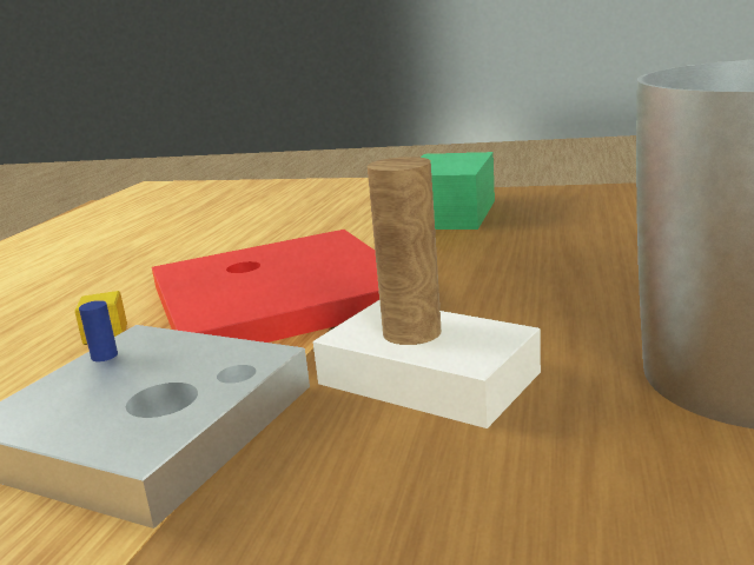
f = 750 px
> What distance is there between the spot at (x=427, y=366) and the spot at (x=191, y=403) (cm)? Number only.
8.9
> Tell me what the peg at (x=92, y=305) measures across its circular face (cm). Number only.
1.1
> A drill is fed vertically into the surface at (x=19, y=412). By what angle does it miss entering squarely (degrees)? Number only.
0
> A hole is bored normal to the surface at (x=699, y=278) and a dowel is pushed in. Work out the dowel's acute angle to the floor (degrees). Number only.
3
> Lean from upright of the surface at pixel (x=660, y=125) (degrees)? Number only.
1
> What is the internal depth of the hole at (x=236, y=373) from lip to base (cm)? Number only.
0.4
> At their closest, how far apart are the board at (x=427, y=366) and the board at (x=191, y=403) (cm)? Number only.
0.4
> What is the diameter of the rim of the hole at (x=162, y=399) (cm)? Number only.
2.5
